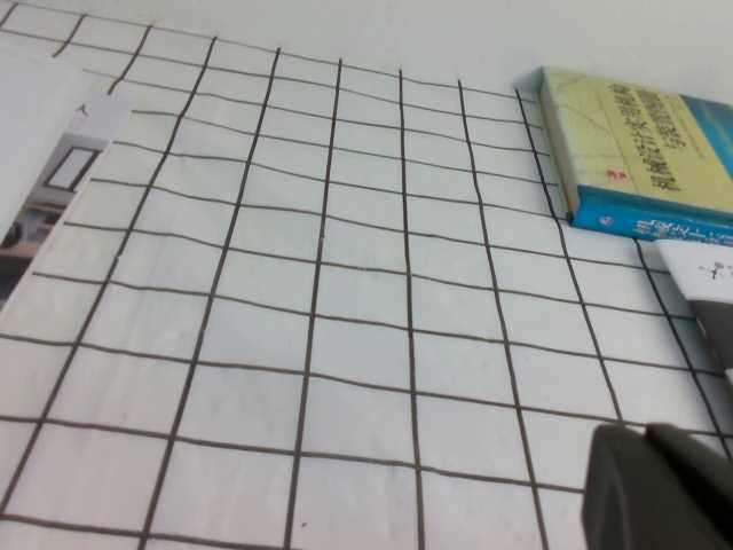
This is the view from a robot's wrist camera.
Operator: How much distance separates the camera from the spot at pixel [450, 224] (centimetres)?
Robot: 41.2 cm.
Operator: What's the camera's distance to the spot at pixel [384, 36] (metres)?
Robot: 0.540 m.
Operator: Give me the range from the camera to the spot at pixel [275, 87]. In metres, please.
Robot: 0.492 m.
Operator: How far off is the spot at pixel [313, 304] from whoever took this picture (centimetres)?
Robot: 33.9 cm.
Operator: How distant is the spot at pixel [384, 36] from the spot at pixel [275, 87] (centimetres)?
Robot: 10.6 cm.
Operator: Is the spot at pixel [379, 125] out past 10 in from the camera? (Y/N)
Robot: Y.
